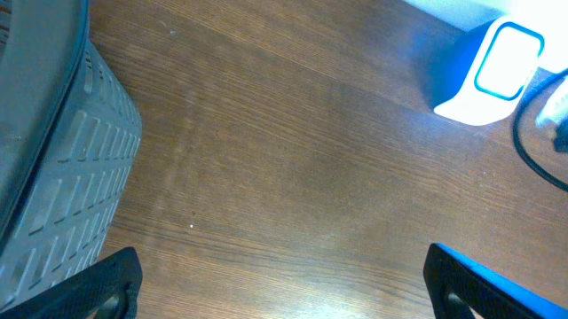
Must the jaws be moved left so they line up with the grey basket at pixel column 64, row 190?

Yes

